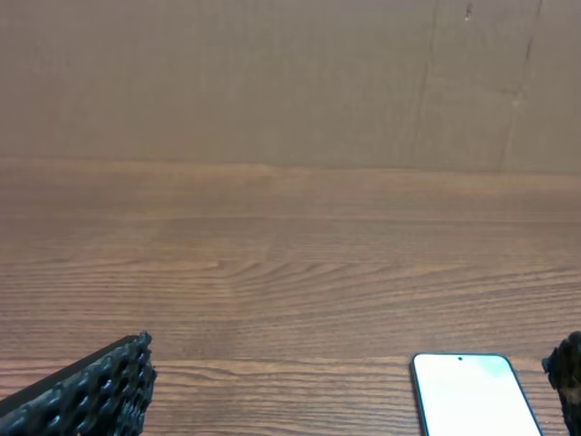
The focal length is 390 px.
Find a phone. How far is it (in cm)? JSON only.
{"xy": [473, 403], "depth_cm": 26.8}
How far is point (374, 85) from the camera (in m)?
0.571
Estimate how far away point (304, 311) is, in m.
0.341
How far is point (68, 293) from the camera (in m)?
0.345
